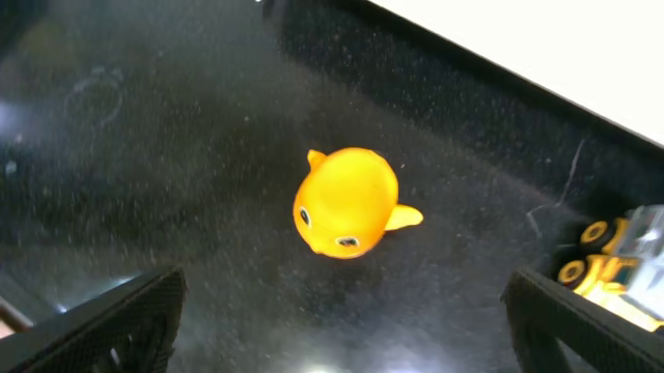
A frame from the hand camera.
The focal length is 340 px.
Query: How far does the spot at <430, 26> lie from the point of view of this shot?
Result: ~27.3cm
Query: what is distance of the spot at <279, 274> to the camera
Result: ~31.0cm
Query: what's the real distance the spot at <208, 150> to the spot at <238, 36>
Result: ~14.2cm
